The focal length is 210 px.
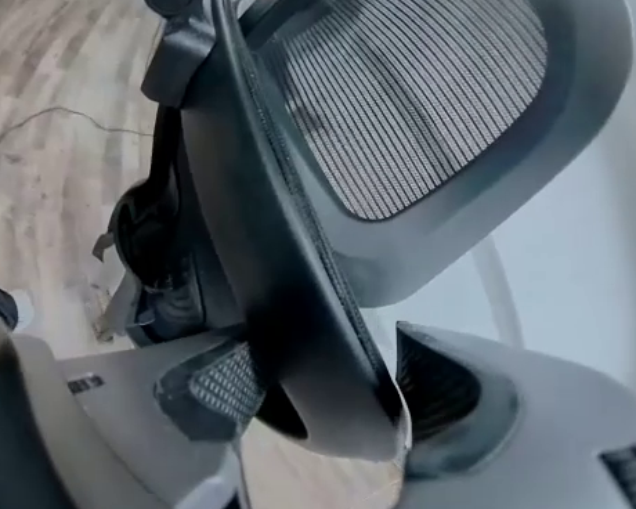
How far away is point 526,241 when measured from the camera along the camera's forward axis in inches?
44.08

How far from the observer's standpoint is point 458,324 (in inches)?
59.51

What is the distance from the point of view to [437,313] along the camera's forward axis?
1.577 meters

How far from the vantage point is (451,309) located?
152.9 cm

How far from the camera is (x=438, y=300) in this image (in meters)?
1.564

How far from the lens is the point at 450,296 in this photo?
5.010 ft
